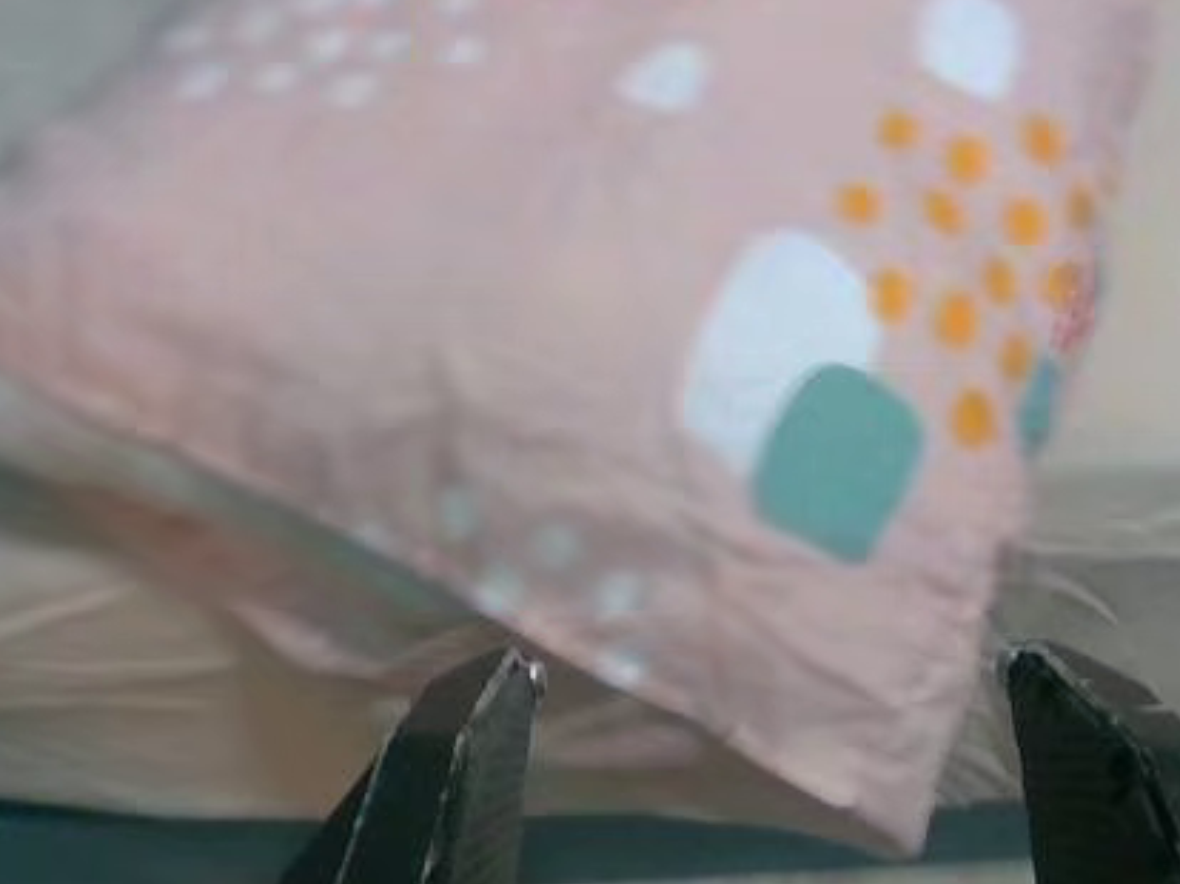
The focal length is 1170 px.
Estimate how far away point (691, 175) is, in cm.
33.1
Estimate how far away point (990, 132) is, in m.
0.343
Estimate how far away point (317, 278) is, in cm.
34.4
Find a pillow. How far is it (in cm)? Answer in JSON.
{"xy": [599, 243], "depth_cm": 32.7}
